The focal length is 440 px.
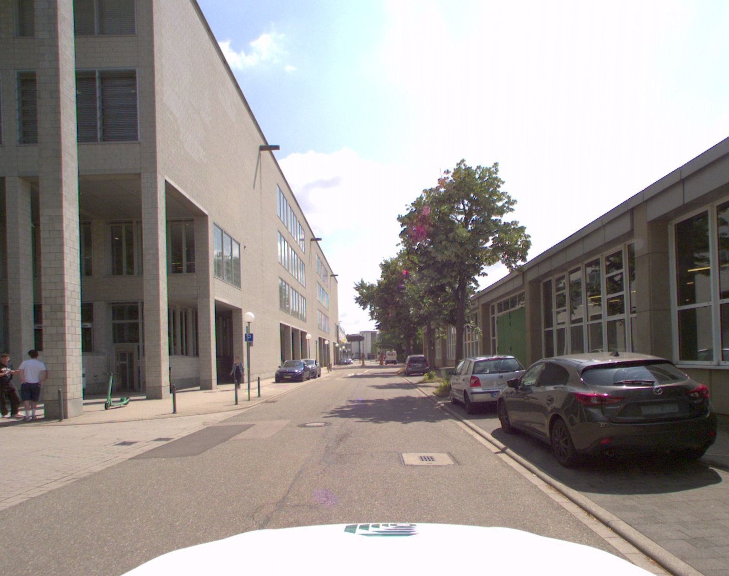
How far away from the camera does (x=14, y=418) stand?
12.5 meters

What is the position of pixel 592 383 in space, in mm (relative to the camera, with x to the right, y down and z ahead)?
(2817, 1154, 5302)

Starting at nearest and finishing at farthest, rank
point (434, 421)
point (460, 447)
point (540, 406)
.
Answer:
point (540, 406)
point (460, 447)
point (434, 421)

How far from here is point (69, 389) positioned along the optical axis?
12.1 metres

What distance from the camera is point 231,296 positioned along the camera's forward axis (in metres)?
26.8

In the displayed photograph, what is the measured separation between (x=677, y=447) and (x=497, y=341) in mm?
18722

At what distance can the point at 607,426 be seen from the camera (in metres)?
5.00

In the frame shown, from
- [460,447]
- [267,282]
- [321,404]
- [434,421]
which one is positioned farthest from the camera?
[267,282]

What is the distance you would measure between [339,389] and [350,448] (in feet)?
45.7

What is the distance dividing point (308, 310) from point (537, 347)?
4308cm

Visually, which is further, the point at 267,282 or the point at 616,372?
the point at 267,282

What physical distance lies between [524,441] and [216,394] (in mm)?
15919

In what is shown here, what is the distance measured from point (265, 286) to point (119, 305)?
12497mm

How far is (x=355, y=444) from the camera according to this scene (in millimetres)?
7441

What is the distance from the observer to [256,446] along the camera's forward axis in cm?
779

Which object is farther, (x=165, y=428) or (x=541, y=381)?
(x=165, y=428)

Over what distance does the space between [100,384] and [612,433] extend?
79.1 ft

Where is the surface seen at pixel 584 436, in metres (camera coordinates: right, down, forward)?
(2.67, 1.77, 5.13)

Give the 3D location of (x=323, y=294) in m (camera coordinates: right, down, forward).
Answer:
(-6.89, 1.23, 76.28)

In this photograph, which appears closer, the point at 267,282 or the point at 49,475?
the point at 49,475

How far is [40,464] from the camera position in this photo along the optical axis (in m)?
7.03

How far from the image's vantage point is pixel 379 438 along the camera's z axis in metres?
8.05

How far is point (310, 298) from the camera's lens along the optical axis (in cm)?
6026
